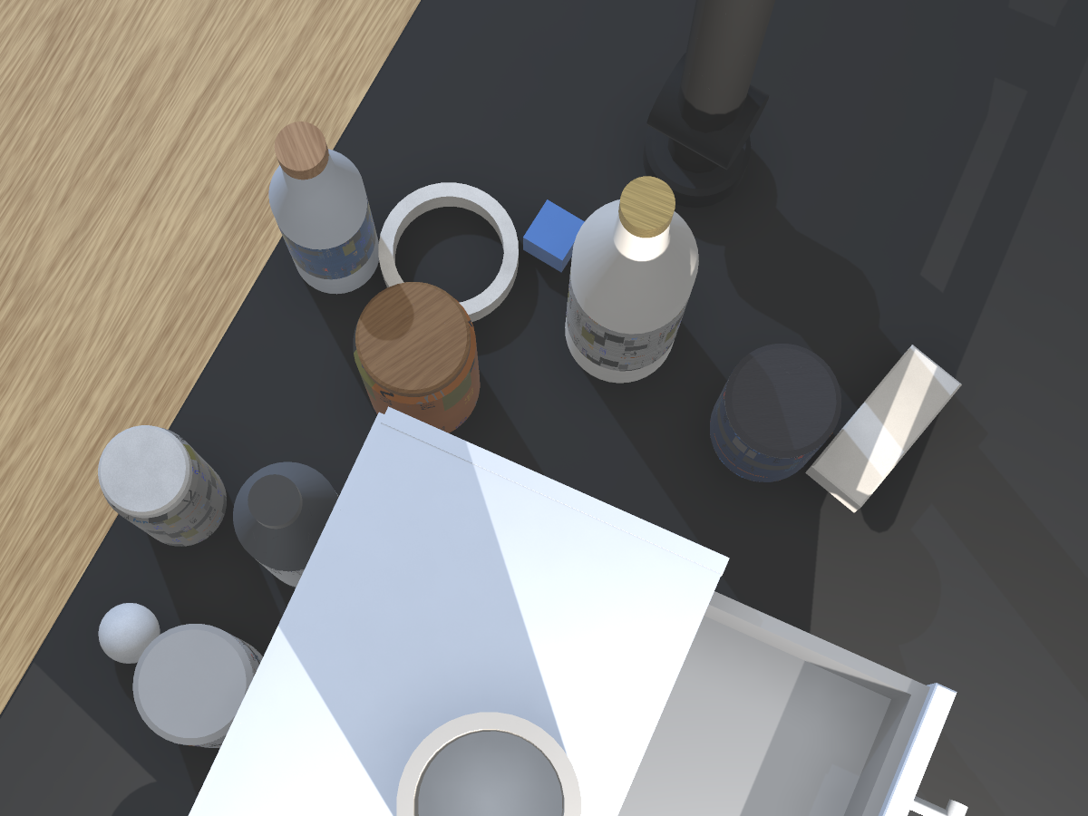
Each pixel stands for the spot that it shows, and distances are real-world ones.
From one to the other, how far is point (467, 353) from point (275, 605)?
0.244 m

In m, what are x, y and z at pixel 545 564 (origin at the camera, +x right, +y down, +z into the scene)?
(0.001, 0.084, 1.054)

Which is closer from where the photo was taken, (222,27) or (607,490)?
(607,490)

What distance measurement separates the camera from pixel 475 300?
1334mm

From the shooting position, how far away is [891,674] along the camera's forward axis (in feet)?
3.512

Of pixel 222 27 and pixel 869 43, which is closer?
pixel 869 43

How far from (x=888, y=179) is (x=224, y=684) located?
1.894ft

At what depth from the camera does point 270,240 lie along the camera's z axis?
2187 millimetres

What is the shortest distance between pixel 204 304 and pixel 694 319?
947 millimetres

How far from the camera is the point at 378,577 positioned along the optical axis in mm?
1052

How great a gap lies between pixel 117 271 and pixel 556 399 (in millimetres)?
973

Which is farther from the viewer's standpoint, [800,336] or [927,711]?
[800,336]

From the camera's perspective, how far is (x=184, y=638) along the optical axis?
3.947 ft

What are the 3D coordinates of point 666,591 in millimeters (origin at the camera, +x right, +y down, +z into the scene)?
(66, 99, 1052)

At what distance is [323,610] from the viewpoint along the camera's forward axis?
3.439ft

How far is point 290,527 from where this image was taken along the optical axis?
114.7cm

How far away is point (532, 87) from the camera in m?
1.388
